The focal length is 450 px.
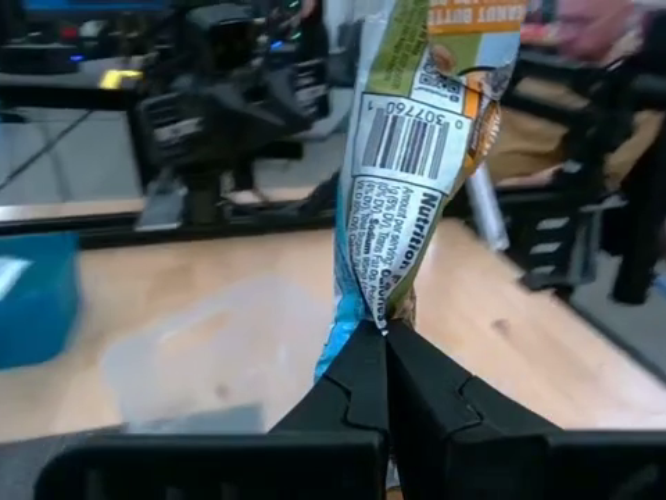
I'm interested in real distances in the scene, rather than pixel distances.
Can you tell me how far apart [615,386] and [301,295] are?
0.969 ft

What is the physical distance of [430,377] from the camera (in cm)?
7.3

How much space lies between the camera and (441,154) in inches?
3.86

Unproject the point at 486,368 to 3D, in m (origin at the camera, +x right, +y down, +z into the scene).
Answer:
(0.131, 0.101, 0.382)

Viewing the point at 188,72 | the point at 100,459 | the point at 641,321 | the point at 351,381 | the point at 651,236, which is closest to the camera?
the point at 100,459

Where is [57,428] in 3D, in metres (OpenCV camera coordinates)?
(-0.194, 0.126, 0.314)

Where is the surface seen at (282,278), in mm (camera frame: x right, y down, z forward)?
(-57, 32, 509)

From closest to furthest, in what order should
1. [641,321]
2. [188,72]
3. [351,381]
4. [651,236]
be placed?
[351,381] < [188,72] < [651,236] < [641,321]

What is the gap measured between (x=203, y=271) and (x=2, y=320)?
20.4cm

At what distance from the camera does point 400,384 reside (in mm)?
81

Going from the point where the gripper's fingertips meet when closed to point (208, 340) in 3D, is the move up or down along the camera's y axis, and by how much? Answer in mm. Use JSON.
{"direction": "down", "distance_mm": 62}

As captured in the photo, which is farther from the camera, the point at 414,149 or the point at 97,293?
the point at 97,293

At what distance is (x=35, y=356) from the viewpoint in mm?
368

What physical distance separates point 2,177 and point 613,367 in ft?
12.790

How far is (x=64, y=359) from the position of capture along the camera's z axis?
1.238 ft

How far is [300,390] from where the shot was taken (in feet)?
1.152

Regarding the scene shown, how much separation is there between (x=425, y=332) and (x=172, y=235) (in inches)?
13.55

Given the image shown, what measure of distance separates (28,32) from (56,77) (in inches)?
3.89

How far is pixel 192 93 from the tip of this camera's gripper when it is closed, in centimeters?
32.9

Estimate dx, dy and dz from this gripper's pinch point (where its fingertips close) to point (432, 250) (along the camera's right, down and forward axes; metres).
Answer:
(0.118, -0.019, 0.472)

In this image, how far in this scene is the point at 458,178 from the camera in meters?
0.099

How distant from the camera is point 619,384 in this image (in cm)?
36.7

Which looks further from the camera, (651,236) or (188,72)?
(651,236)

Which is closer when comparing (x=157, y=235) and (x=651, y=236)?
(x=157, y=235)

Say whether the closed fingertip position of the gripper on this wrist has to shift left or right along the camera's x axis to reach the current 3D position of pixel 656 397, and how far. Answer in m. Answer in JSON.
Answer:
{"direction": "right", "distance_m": 0.248}

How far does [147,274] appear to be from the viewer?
507 mm

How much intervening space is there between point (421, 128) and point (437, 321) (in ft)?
1.202
